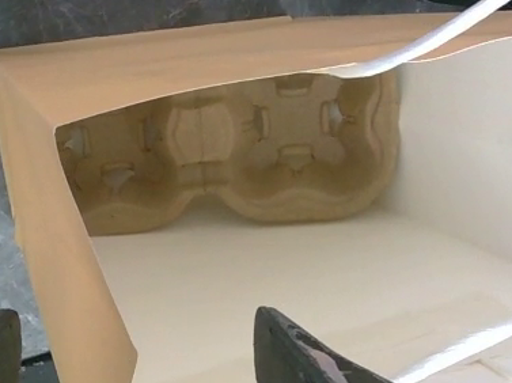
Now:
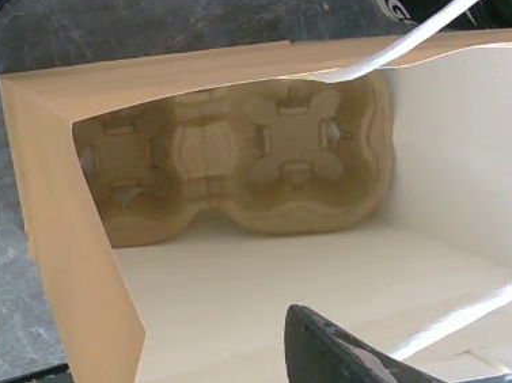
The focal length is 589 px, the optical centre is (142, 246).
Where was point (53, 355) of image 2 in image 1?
[42, 342]
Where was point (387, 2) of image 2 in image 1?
out of view
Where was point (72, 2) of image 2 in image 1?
out of view
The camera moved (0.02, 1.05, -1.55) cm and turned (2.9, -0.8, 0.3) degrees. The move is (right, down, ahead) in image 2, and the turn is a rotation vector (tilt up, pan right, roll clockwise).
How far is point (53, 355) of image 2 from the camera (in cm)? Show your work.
Same point in image 1: (42, 342)
Lens distortion: small
With the camera's turn undone = (42, 342) rotated by (-2.9, 0.8, -0.3) degrees = (50, 373)
Disparity in y = 373 − 355 = 18 px
Pixels from centre = 373 − 246 = 127 px
Depth = (focal length × move down − pixels from centre × move ahead) ÷ disparity = (589 × 1.05 − 127 × (-1.55)) ÷ 18 = (618.45 − (-196.85)) ÷ 18 = 815.3 ÷ 18 = 45.3 cm
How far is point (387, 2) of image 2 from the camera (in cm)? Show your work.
Same point in image 1: out of view, so can't triangulate
Depth by eye ≈ 42.2 cm
